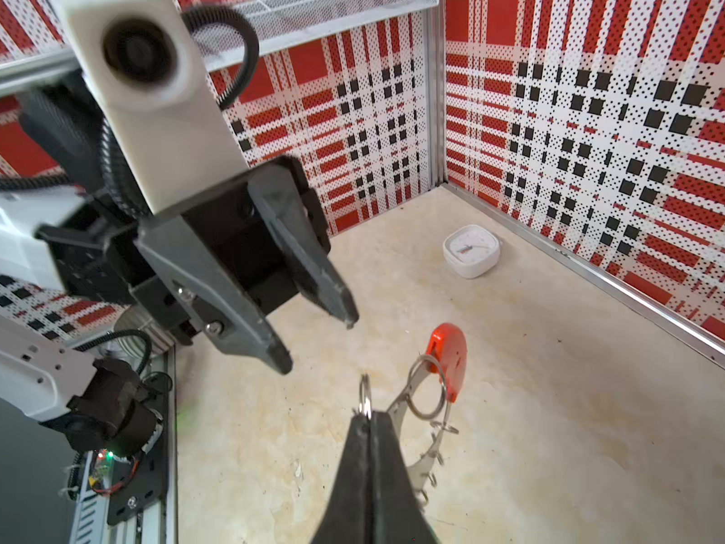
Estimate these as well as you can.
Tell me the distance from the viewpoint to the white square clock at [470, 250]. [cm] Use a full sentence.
The white square clock at [470, 250] appears at a camera distance of 58.0 cm.
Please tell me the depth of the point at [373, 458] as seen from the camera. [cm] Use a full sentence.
From where the picture was taken, the point at [373, 458] is about 7.5 cm away.
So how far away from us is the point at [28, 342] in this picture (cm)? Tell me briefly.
The depth of the point at [28, 342] is 33.3 cm.
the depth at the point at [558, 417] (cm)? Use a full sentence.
Looking through the camera, the point at [558, 417] is about 39.3 cm away.
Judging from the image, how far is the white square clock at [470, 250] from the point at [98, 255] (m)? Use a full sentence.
The point at [98, 255] lies at a distance from the white square clock at [470, 250] of about 0.536 m.
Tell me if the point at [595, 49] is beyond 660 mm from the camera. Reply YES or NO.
NO
